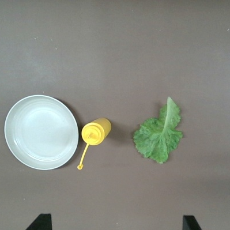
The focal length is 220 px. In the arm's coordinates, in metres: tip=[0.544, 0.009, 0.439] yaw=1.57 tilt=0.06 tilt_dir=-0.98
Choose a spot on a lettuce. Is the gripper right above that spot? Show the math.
Lettuce: at (158, 135)
Where the gripper would land: (135, 137)
Error right in the picture ~ 0.060 m
Error up in the picture ~ 0.007 m
Picture right, in the arm's axes = (cos(yaw), sin(yaw)) = (cos(1.57), sin(1.57)) = (0.001, 1.000)
Picture up, in the arm's axes = (-sin(yaw), cos(yaw)) = (-1.000, 0.001)
Move = error right * picture right + error up * picture up = 0.060 * (0.001, 1.000) + 0.007 * (-1.000, 0.001) = (-0.007, 0.060) m
Goal = tip + move = (0.544, 0.009) + (-0.007, 0.060) = (0.537, 0.069) m
Distance to move = sqrt((-0.007)**2 + 0.060**2) = 0.060 m
Lined up (within 0.02 m)? 0.060 >= 0.02, so no
